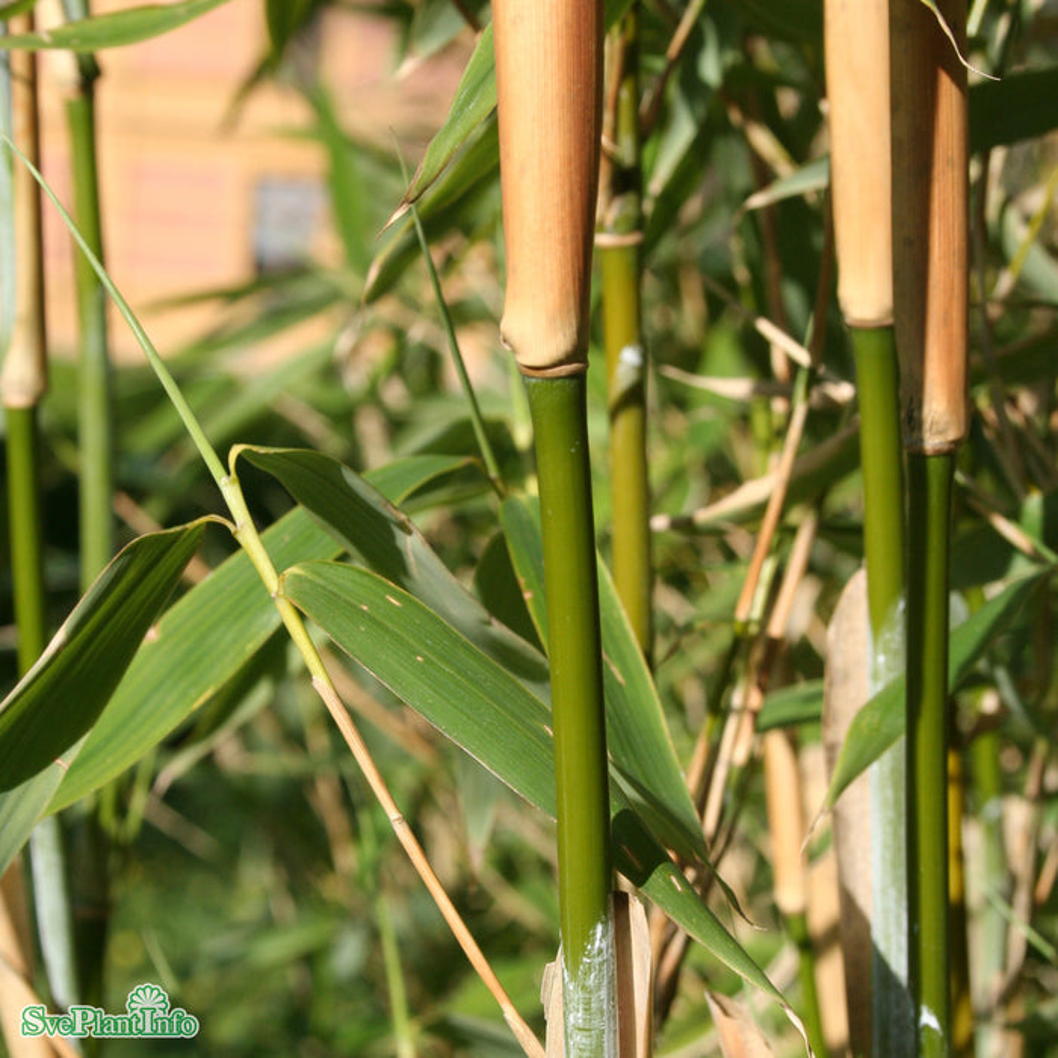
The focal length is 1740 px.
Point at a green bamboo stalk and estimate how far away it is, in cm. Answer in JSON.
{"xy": [886, 665], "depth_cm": 44.2}
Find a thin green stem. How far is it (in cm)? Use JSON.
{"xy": [88, 491], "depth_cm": 56.0}
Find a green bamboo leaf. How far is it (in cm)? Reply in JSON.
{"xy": [490, 721], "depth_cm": 40.6}
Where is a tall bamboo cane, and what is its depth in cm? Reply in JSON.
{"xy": [627, 336], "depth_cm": 49.0}
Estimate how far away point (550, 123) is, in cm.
34.9
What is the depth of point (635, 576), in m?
0.491
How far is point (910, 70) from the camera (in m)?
0.399
